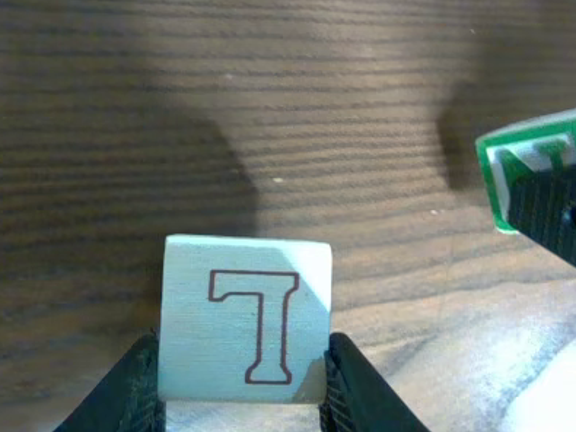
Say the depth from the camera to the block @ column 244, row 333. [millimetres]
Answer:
about 85 mm
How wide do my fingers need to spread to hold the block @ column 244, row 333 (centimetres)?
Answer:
about 3.0 cm
